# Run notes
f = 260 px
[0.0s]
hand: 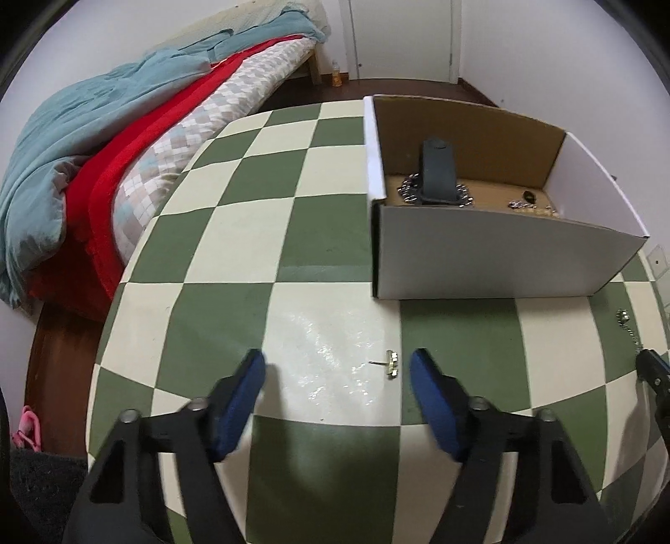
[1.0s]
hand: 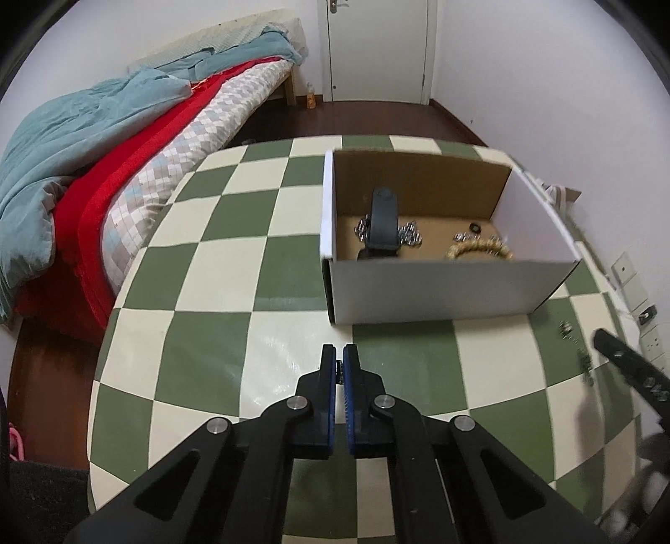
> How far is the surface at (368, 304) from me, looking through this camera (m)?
0.157 meters
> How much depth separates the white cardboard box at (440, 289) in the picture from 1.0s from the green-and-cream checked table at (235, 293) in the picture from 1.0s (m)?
0.055 meters
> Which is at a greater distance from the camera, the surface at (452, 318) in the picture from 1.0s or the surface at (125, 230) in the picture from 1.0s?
the surface at (125, 230) in the picture from 1.0s
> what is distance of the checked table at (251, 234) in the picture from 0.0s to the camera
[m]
0.182 meters
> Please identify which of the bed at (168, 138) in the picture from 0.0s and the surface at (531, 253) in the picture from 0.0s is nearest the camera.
the surface at (531, 253) in the picture from 0.0s
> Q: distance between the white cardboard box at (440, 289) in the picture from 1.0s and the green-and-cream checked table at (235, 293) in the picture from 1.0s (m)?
0.155 meters
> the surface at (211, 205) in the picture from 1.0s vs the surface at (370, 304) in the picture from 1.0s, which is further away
the surface at (211, 205) in the picture from 1.0s
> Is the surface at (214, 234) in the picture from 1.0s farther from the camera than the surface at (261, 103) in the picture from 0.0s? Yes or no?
no
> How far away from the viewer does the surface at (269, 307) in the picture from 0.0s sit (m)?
0.149 meters
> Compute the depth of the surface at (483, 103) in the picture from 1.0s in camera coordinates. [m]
1.071 meters
